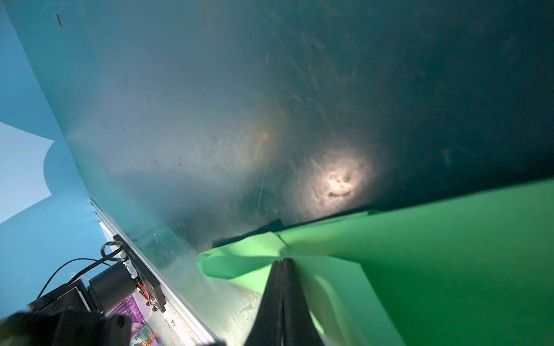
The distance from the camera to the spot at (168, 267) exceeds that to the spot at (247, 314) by 97 millimetres.
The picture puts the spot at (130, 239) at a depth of 343 millimetres.
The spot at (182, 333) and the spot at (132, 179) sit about 265 millimetres from each other.
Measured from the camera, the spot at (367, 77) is 52 millimetres away.
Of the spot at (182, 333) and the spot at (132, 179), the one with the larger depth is the spot at (182, 333).
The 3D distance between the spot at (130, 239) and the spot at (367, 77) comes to 434 millimetres.
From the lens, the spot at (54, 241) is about 518 millimetres away.
